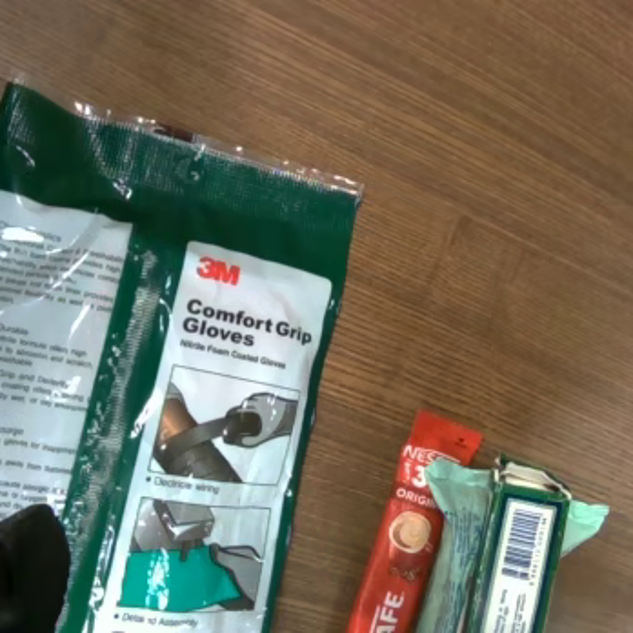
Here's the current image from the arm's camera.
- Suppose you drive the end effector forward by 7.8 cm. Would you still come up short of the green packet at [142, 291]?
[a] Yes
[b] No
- a
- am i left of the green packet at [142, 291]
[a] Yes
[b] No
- b
